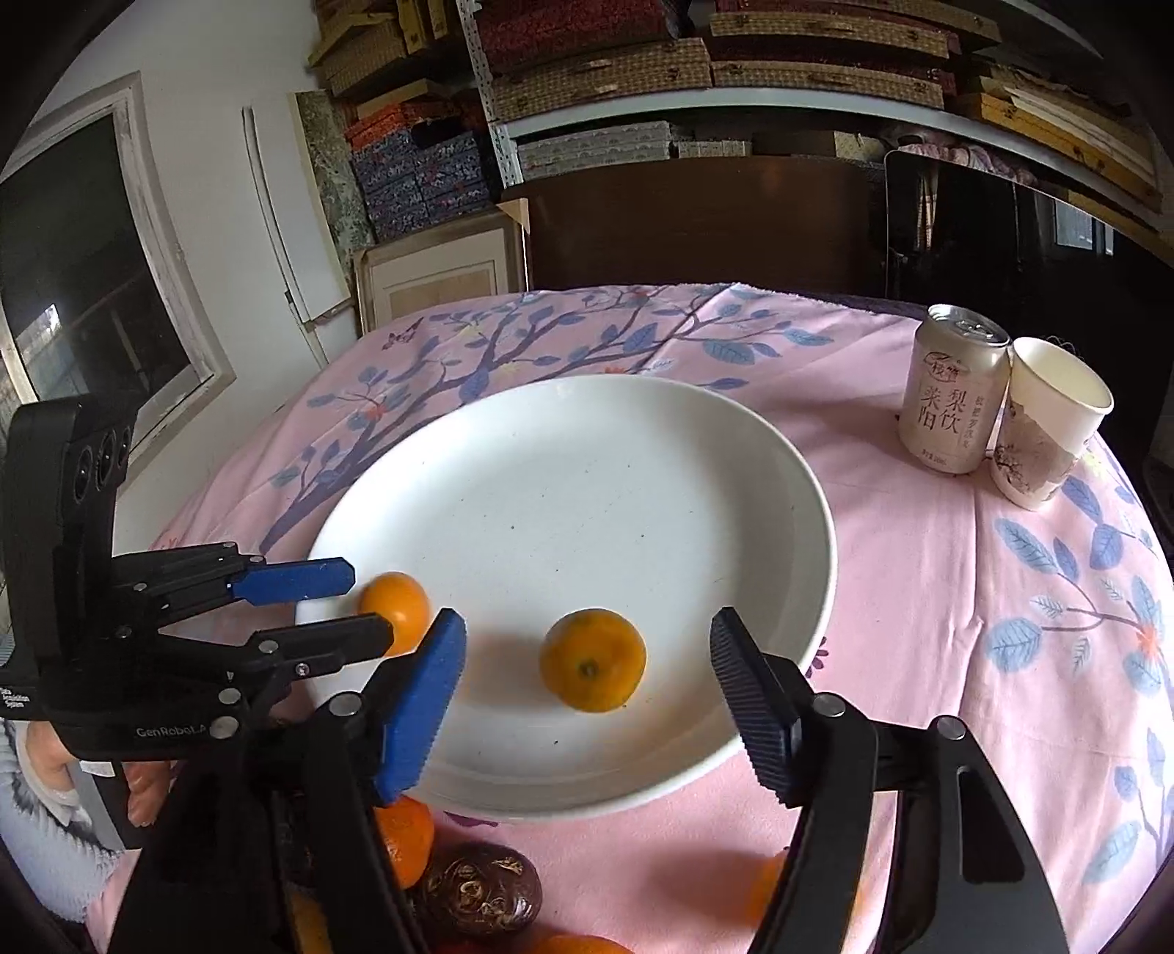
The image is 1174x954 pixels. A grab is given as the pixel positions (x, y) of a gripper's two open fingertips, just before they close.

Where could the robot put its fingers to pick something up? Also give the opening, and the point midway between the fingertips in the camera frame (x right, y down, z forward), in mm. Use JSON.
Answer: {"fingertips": [[527, 708], [671, 649]], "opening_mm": 60, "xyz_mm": [4, 68, 162]}

